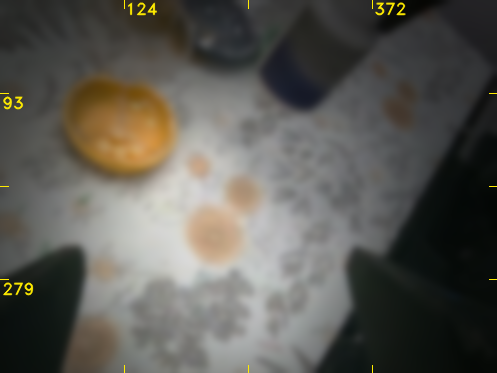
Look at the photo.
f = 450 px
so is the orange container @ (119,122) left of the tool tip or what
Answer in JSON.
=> {"estimate": true}
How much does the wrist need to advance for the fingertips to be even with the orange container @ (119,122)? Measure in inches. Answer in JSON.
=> {"estimate_in": 6.1}
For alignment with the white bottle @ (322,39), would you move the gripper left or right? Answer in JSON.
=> {"estimate": "right"}
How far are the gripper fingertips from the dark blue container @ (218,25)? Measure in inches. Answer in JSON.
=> {"estimate_in": 11.0}
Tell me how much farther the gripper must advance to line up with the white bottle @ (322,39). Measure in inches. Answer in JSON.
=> {"estimate_in": 6.0}
